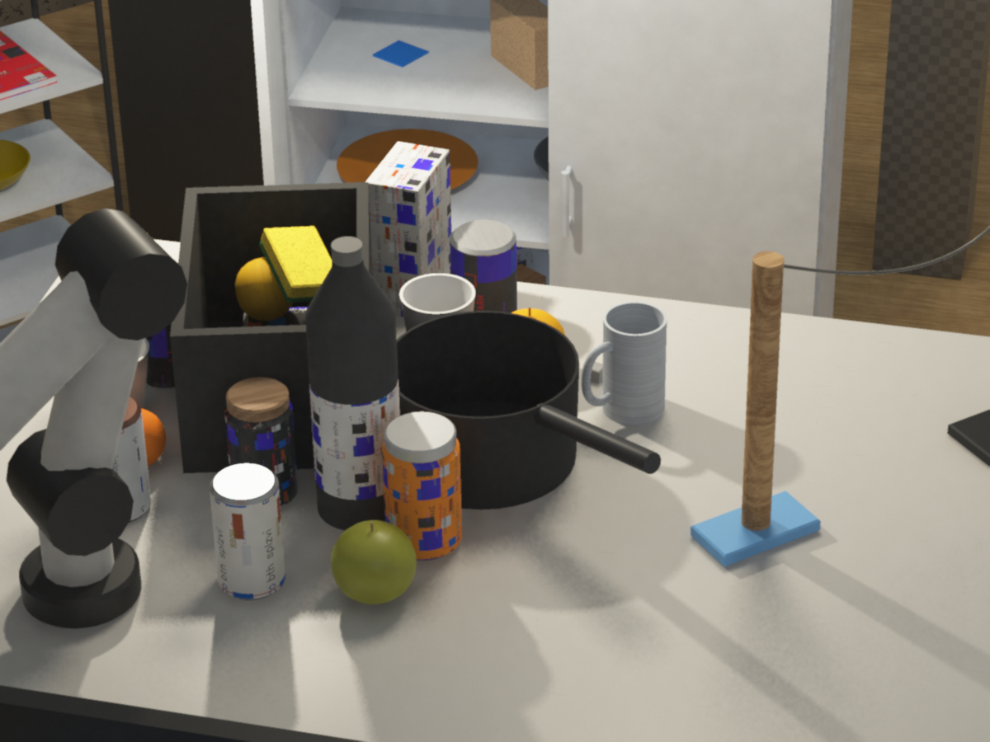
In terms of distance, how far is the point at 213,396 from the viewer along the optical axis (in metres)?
2.785

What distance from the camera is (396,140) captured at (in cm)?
416.9

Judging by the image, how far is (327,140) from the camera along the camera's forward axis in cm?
413.4

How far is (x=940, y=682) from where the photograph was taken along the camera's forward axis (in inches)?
100.04

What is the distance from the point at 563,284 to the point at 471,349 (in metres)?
1.061

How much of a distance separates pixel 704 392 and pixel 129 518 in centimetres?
68.4

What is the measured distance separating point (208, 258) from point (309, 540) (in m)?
0.435

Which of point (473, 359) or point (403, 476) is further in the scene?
point (473, 359)

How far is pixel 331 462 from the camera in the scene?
2710 millimetres

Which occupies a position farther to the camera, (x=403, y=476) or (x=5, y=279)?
(x=5, y=279)

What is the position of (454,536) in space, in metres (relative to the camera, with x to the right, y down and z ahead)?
(-0.040, 0.164, 2.703)

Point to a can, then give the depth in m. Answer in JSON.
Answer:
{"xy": [487, 263], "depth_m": 2.993}

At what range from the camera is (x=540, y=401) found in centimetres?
290.7

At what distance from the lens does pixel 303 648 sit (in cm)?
259.6

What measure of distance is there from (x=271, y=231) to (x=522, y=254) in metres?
1.338

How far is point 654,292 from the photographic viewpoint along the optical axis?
3921mm

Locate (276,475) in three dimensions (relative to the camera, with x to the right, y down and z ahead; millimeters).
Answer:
(-220, 105, 2752)

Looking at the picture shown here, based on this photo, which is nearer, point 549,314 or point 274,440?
point 274,440
